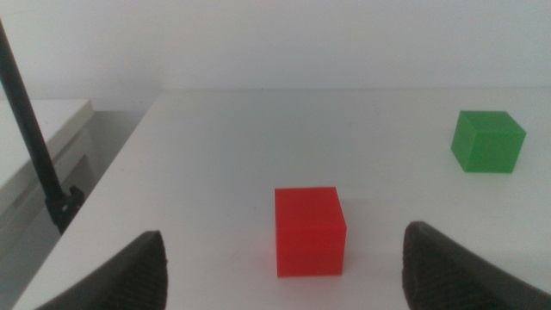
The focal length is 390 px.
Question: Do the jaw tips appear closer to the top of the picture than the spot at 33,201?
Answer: No.

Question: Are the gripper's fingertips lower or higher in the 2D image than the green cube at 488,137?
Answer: Lower.

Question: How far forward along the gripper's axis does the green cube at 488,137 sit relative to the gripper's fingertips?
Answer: Roughly 290 millimeters.

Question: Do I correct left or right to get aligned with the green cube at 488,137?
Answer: Right.

